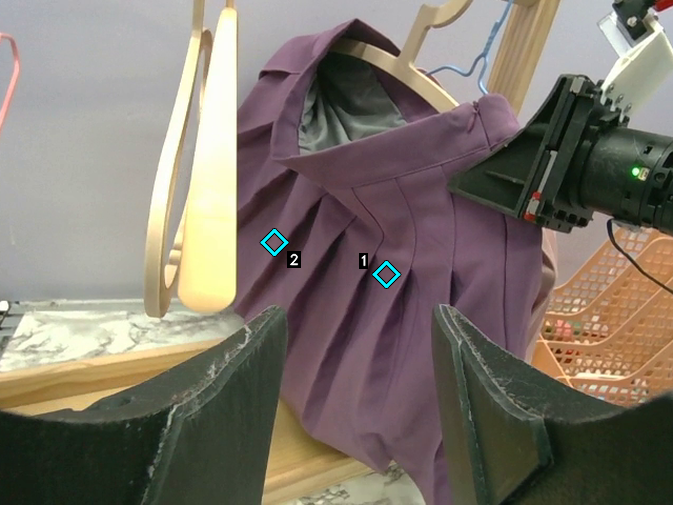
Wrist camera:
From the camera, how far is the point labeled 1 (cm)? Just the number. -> 42.0
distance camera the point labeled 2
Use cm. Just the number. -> 50.9
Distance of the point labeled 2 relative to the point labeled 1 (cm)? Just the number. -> 14.8
